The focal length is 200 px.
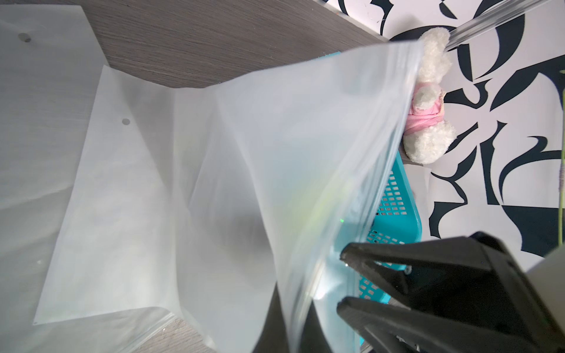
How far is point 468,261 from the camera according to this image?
0.365 feet

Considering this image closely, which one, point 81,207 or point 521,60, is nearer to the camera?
point 81,207

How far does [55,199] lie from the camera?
0.193m

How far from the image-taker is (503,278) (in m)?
0.103

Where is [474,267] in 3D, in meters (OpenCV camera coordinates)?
(0.103, 0.051, 0.109)

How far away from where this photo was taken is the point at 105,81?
0.221 meters

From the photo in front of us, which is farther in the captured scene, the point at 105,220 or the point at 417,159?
the point at 417,159

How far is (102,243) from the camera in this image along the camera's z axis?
0.209 meters

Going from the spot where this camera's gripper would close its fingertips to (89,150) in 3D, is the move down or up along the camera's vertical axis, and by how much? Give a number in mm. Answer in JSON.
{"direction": "up", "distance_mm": 70}

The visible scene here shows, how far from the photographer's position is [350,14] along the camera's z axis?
1.639 ft

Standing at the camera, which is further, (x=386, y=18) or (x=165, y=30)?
(x=386, y=18)

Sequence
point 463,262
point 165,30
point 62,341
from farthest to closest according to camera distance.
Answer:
point 165,30 → point 62,341 → point 463,262

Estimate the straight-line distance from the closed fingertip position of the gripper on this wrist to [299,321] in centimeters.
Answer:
3.2

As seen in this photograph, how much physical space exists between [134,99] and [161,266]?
0.190 metres

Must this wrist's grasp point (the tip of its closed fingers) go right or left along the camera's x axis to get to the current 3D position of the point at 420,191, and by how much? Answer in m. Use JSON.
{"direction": "right", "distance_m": 0.400}

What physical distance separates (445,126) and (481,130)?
160 mm

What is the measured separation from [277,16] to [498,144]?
2.074ft

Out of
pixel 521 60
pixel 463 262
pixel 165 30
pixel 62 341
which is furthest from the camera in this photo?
pixel 521 60

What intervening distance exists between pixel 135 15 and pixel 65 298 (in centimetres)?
30.2

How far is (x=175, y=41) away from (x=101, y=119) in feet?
0.433

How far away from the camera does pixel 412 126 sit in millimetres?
515

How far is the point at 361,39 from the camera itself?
0.501m

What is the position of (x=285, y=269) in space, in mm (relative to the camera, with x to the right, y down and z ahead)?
(-1, 43, 91)

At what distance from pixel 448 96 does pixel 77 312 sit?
0.885 meters

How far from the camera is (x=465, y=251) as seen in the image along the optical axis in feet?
0.381

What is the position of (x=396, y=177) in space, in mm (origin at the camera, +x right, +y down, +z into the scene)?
(201, 13, 367)

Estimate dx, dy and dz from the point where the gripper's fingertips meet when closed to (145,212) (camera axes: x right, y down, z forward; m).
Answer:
(-0.167, -0.004, 0.135)
